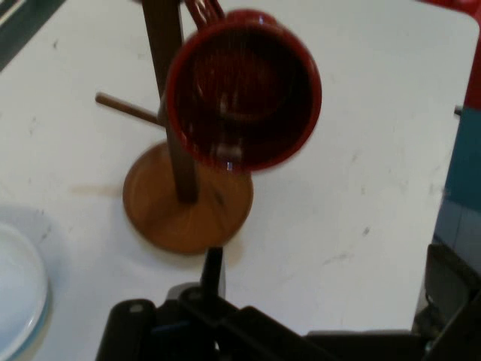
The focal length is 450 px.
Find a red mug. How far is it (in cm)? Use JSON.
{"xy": [242, 90], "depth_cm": 35.7}
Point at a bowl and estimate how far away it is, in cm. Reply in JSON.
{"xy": [19, 289], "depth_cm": 46.9}
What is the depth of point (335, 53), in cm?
65.4
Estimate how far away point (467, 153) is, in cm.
103.3
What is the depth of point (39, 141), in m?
0.575
